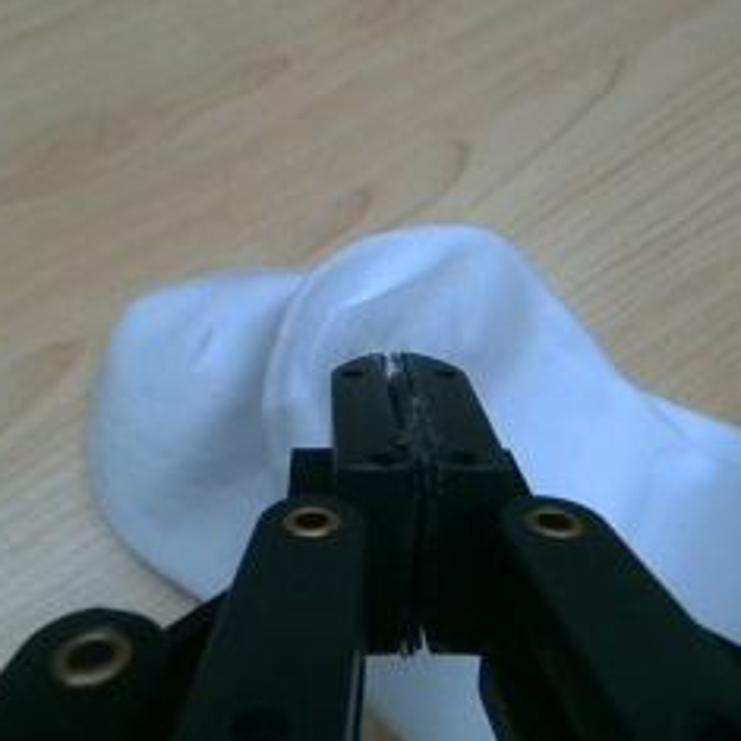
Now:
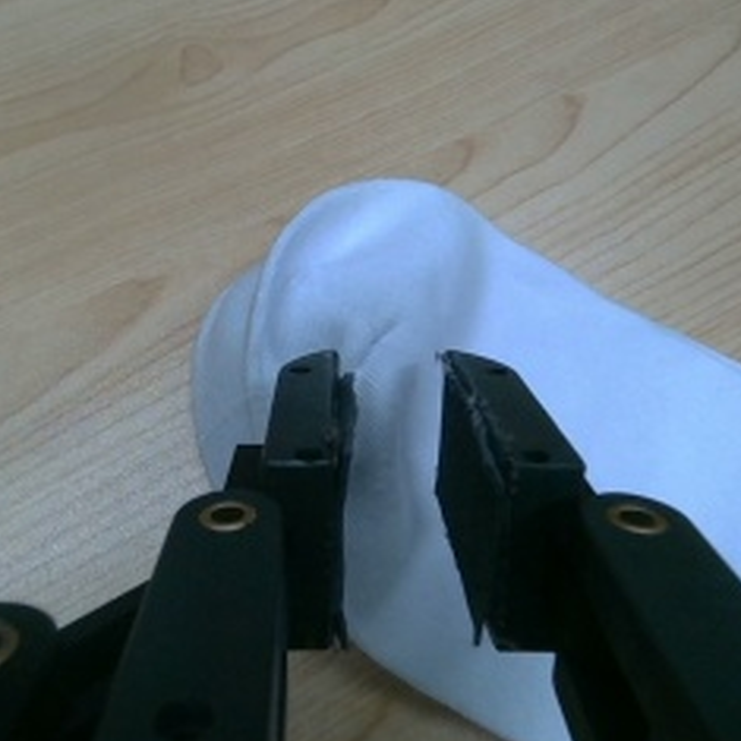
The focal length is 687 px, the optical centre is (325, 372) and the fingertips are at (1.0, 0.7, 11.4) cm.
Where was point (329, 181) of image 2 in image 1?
[234, 236]
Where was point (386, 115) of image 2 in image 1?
[288, 170]
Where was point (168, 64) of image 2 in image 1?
[84, 136]
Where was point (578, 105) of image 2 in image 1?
[466, 149]
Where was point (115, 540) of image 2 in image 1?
[42, 589]
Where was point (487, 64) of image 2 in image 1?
[382, 115]
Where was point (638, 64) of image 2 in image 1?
[522, 106]
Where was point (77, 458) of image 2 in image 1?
[4, 515]
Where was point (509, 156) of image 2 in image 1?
[403, 200]
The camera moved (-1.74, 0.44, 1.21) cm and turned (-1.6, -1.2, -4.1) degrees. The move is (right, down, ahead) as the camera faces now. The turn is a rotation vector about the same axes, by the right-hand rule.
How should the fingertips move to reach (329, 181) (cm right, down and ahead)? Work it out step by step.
Same point in image 1: (234, 236)
Lens distortion: small
With the camera's turn undone = (234, 236) rotated by (1.6, 1.2, 4.1) degrees = (259, 211)
Disparity in x = 259 - 329 = -70 px
Pixels from centre = 259 - 325 = -66 px
Depth = (focal length · move right - pixels from centre · move ahead) / disparity = (687 · (-1.74) - (-66) · 1.21) / (-70) = (-1195.38 - (-79.86)) / (-70) = -1115.52 / (-70) = 15.9 cm
Right of the camera = (x - centre x) · depth / focal length = (329 - 325) · 15.9 / 687 = 0.1 cm
Down from the camera = (y - centre y) · depth / focal length = (181 - 372) · 15.9 / 687 = -4.4 cm
Offset = (right, down, depth) - fingertips = (0.1, -4.4, 15.9) - (1.0, 0.7, 11.4) = (-0.9, -5.1, 4.5) cm
If I closed now, would that point be between the fingertips? no
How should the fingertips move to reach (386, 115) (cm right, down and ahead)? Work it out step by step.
Same point in image 1: (288, 170)
Lens distortion: small
With the camera's turn undone = (288, 170) rotated by (1.6, 1.2, 4.1) degrees = (317, 148)
Disparity in x = 317 - 386 = -69 px
Pixels from centre = 317 - 325 = -8 px
Depth = (focal length · move right - pixels from centre · move ahead) / disparity = (687 · (-1.74) - (-8) · 1.21) / (-69) = (-1195.38 - (-9.68)) / (-69) = -1185.7 / (-69) = 17.2 cm
Right of the camera = (x - centre x) · depth / focal length = (386 - 325) · 17.2 / 687 = 1.5 cm
Down from the camera = (y - centre y) · depth / focal length = (115 - 372) · 17.2 / 687 = -6.4 cm
Offset = (right, down, depth) - fingertips = (1.5, -6.4, 17.2) - (1.0, 0.7, 11.4) = (0.5, -7.1, 5.8) cm
If I closed now, would that point be between the fingertips? no
